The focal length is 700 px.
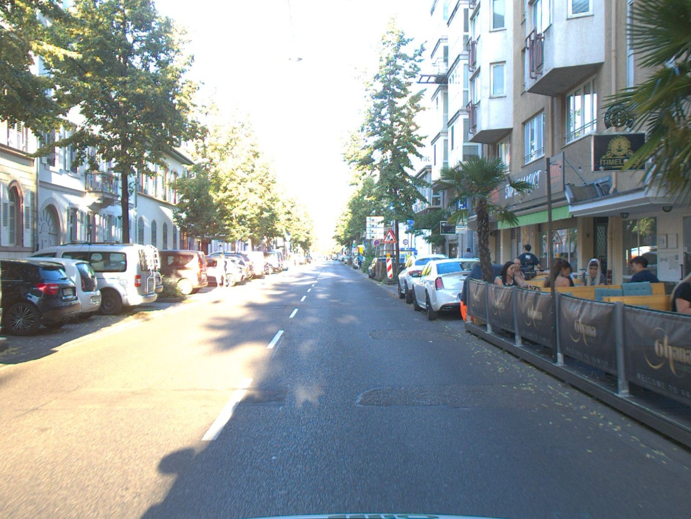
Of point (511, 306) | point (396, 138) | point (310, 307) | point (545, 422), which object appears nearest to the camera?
point (545, 422)

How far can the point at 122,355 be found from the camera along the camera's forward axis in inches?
441

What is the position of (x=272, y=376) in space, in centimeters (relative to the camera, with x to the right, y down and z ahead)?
(-95, 145, 911)

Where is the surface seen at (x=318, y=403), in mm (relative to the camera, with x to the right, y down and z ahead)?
(-293, 1469, 7489)

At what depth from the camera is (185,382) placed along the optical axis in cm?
870

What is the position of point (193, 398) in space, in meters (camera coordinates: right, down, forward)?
(-1.68, 1.47, 7.73)

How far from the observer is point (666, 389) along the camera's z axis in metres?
6.11

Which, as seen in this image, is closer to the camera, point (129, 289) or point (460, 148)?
point (129, 289)

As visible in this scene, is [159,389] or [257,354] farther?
[257,354]

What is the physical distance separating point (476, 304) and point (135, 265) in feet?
31.5

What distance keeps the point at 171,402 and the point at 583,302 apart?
477 cm

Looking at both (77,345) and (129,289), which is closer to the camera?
(77,345)

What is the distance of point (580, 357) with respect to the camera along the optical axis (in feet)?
27.4

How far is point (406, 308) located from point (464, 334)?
7.27m

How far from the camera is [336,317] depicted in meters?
18.1

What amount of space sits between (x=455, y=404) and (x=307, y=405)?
1.58 meters

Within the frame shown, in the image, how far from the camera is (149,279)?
19.2m

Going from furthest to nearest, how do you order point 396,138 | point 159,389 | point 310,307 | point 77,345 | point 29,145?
point 396,138, point 29,145, point 310,307, point 77,345, point 159,389

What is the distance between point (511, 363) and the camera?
10.4 metres

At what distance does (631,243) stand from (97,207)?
26.6m

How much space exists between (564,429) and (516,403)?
1.13 m

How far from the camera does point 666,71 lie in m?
5.53

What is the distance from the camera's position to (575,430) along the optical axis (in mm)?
6268
